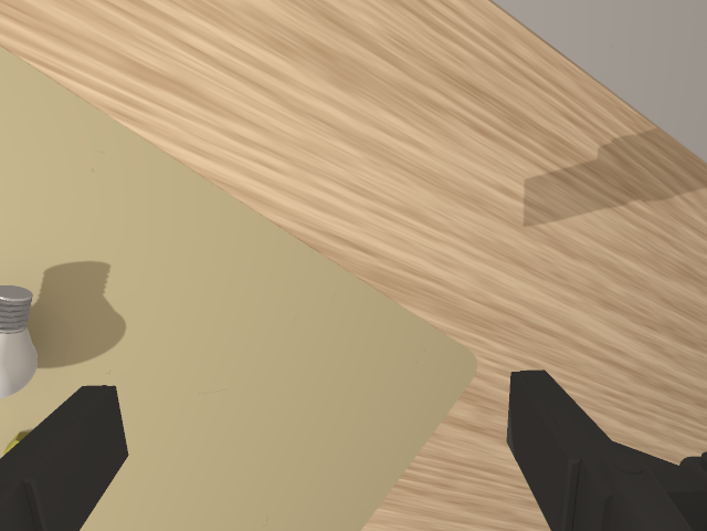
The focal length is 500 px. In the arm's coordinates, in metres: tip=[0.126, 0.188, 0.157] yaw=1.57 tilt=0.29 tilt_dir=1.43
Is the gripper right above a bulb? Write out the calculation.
Bulb: pixel (16, 341)
Going straight down, the gripper lands at: (257, 273)
Gap right in the image ≈ -0.094 m
Gap up in the image ≈ -0.008 m
Image right, in the arm's axes = (cos(yaw), sin(yaw)) = (cos(1.57), sin(1.57)) = (0.001, 1.000)
Image up, in the arm's axes = (-sin(yaw), cos(yaw)) = (-1.000, 0.001)
Move = gap right × image right + gap up × image up = -0.094 × (0.001, 1.000) + (-0.008) × (-1.000, 0.001) = (0.008, -0.094) m
New position = tip + move = (0.126, 0.188) + (0.008, -0.094) = (0.134, 0.094) m
Distance to move = √(0.008² + (-0.094)²) = 0.094 m
Lined up (within 0.02 m)? 0.094 ≥ 0.02, so no
